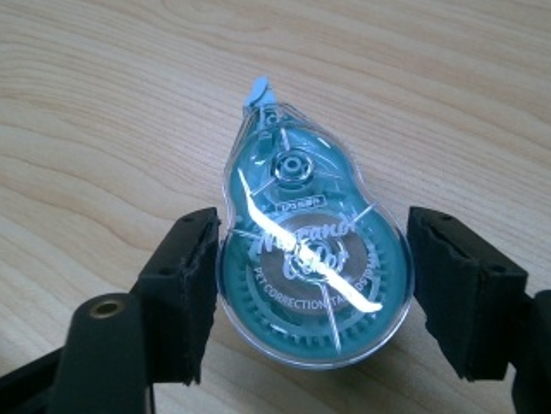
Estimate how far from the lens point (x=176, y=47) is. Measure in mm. about 194 millimeters
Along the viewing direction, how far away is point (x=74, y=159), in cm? about 17 centimeters
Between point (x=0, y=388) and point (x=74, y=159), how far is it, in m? about 0.13 meters
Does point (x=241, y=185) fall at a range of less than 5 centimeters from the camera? nope
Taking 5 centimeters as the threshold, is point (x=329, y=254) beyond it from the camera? yep
